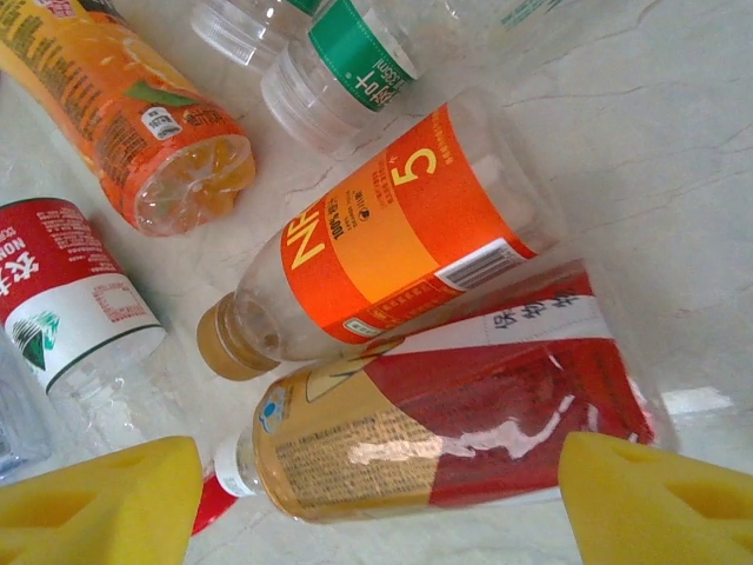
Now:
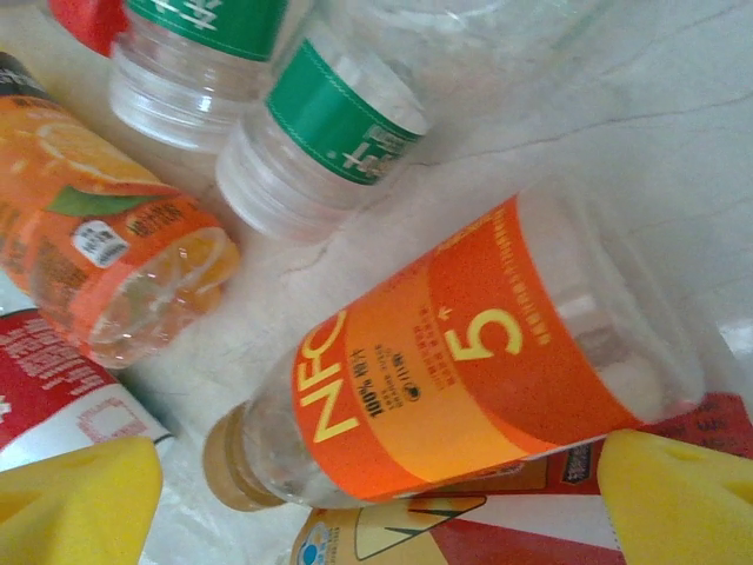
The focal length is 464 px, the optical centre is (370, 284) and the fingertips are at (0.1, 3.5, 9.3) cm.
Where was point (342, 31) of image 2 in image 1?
out of view
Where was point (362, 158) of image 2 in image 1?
[369, 83]
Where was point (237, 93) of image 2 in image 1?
[285, 32]
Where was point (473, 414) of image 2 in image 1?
[402, 223]
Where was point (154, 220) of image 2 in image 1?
[203, 117]
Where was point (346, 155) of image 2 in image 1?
[358, 79]
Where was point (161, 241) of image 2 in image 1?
[206, 133]
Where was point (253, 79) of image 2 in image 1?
[298, 26]
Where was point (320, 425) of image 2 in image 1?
[297, 255]
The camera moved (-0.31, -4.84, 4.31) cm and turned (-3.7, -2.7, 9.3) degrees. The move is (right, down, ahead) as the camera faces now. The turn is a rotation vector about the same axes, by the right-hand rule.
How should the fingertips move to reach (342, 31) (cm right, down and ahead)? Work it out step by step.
Same point in image 1: out of view, so can't triangulate
Estimated depth ≈ 9.7 cm
Right of the camera = (x - centre x) × depth / focal length = (342 - 370) × 9.7 / 464 = -0.6 cm
Down from the camera = (y - centre y) × depth / focal length = (31 - 284) × 9.7 / 464 = -5.3 cm
From the fingertips = (right, down, depth) - fingertips = (-0.6, -5.3, 9.7) - (0.1, 3.5, 9.3) = (-0.7, -8.8, 0.4) cm
Between the fingers? no
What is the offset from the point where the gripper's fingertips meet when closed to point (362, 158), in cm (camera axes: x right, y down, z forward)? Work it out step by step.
Same point in image 1: (369, 83)
Lens distortion: small
Corrected for the turn = (369, 83) rotated by (3.7, 2.7, -9.3) degrees = (355, 48)
Parallax in y = 48 - 158 = -110 px
Pixels from centre = 48 - 284 = -236 px
Depth = (focal length × move down - pixels from centre × move ahead) / parallax = (464 × (-4.84) - (-236) × 4.31) / (-110) = (-2245.76 - (-1017.16)) / (-110) = -1228.6 / (-110) = 11.2 cm
Right of the camera = (x - centre x) × depth / focal length = (362 - 370) × 11.2 / 464 = -0.2 cm
Down from the camera = (y - centre y) × depth / focal length = (158 - 284) × 11.2 / 464 = -3.0 cm
From the fingertips = (right, down, depth) - fingertips = (-0.2, -3.0, 11.2) - (0.1, 3.5, 9.3) = (-0.3, -6.5, 1.9) cm
Between the fingers? no
